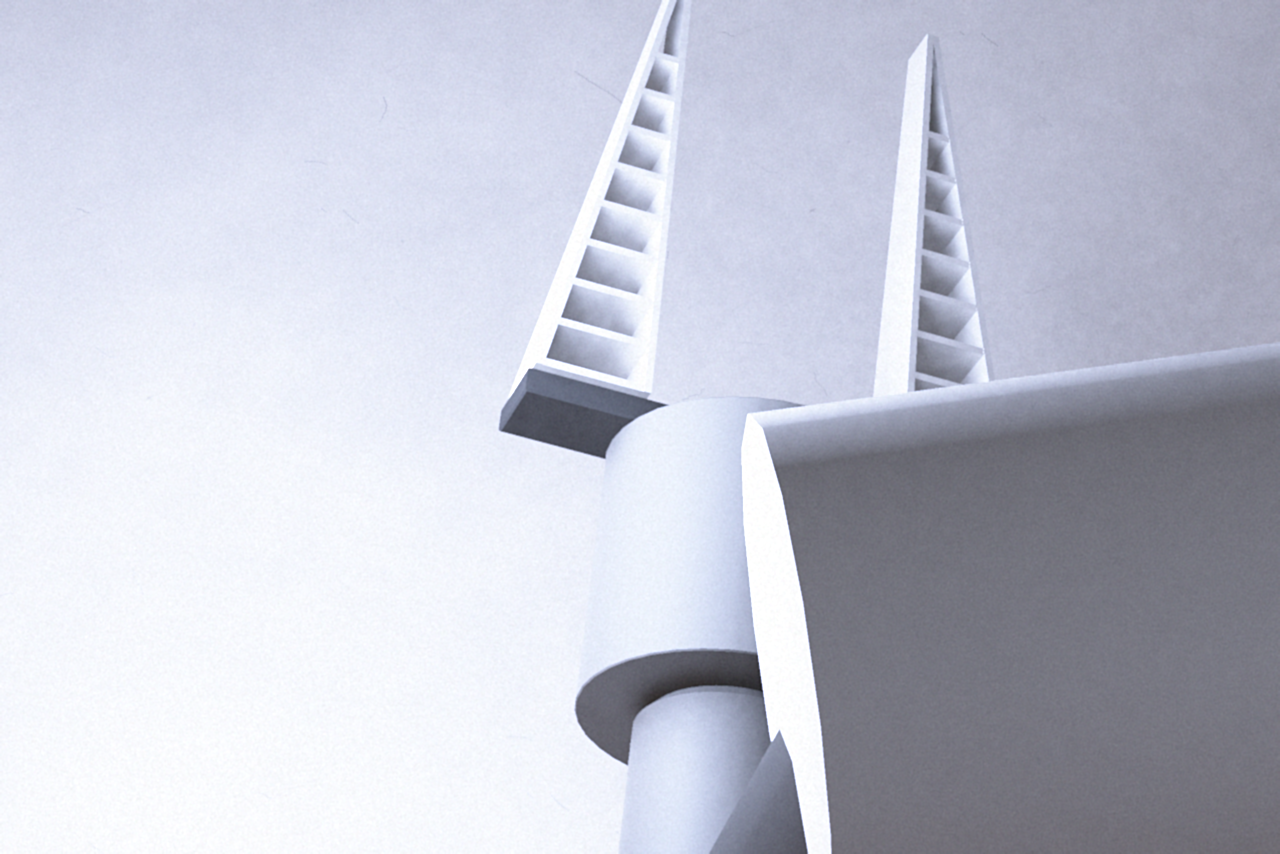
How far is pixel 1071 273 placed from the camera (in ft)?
3.448

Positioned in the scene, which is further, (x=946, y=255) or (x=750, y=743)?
(x=946, y=255)

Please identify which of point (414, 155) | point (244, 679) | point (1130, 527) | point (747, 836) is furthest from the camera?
point (414, 155)

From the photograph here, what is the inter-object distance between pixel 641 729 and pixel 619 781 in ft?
0.621

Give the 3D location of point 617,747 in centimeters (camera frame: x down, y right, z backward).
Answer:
(6.9, -0.5, -81.0)

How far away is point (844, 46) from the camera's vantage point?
1.093m

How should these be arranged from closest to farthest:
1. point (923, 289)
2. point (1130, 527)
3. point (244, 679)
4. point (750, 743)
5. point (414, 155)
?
1. point (1130, 527)
2. point (750, 743)
3. point (923, 289)
4. point (244, 679)
5. point (414, 155)

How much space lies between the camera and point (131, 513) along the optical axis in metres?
1.014

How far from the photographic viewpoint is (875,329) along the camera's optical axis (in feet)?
3.418

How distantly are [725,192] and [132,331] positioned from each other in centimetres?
17.0

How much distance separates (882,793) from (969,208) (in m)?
0.469

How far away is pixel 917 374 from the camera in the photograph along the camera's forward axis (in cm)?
84.0

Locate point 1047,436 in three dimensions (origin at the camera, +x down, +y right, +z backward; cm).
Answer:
(0.2, 6.8, -62.8)

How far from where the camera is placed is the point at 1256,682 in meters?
0.614

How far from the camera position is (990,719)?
0.611 meters

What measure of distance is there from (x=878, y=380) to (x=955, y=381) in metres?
0.018

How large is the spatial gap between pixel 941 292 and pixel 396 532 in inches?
7.97

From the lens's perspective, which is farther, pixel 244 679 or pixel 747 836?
pixel 244 679

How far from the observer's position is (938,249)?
2.873ft

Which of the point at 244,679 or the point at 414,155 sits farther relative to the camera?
the point at 414,155

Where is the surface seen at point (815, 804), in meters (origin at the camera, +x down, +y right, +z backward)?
(0.063, 0.029, -0.631)

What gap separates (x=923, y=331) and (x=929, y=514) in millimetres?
250

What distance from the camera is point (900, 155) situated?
0.889 meters
